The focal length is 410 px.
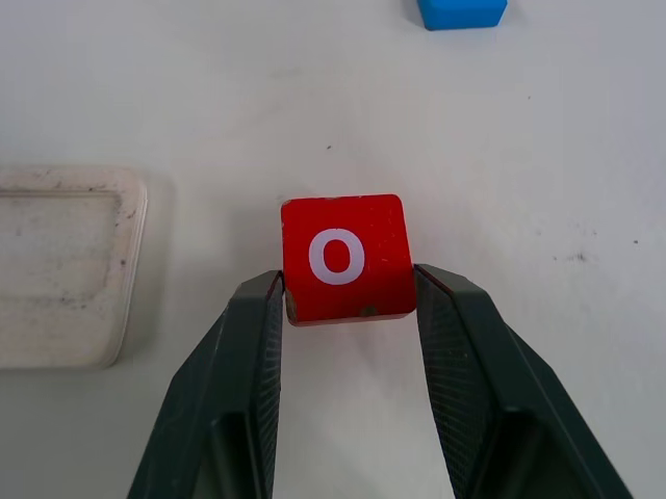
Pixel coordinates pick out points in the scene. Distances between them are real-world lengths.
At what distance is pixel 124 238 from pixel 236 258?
0.04 m

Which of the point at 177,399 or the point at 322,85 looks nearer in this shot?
the point at 177,399

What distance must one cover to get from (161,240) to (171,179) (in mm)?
23

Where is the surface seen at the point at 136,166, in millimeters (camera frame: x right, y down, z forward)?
(-65, -28, 139)

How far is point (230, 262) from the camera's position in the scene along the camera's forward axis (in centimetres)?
12.6

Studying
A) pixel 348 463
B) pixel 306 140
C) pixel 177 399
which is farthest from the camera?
pixel 306 140

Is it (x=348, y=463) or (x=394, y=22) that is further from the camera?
(x=394, y=22)

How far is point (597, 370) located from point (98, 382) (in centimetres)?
14.4

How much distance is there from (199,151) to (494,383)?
12.0 cm

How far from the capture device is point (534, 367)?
63mm

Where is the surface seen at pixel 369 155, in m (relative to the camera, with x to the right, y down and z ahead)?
(0.015, -0.032, 0.142)

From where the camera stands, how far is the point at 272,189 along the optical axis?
0.449 ft

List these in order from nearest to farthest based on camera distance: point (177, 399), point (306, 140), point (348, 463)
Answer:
point (177, 399) → point (348, 463) → point (306, 140)

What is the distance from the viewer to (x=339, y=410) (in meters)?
0.11

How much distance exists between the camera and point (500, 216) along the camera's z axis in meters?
0.13

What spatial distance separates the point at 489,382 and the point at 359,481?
5.9 cm

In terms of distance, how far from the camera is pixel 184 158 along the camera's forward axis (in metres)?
0.14

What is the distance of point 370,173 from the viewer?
139 mm

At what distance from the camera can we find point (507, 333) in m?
0.07

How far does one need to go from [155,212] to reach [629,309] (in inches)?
6.01

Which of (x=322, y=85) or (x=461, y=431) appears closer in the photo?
(x=461, y=431)

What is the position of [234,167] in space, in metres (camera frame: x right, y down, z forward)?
(-0.032, -0.028, 0.140)

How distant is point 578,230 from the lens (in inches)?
5.33
